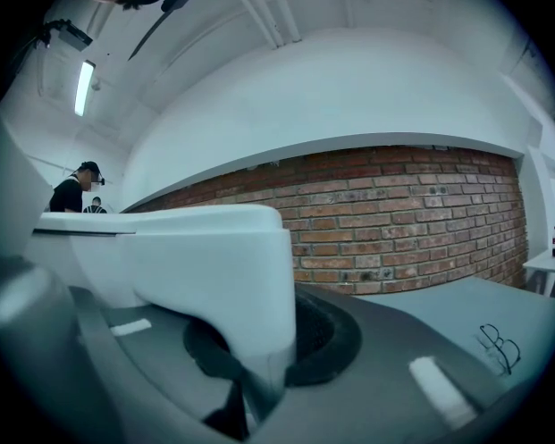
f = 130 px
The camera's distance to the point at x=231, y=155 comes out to 66.1 centimeters.
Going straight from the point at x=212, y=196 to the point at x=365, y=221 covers 91.8 centimeters.
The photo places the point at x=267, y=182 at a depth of 72.4 centimeters.
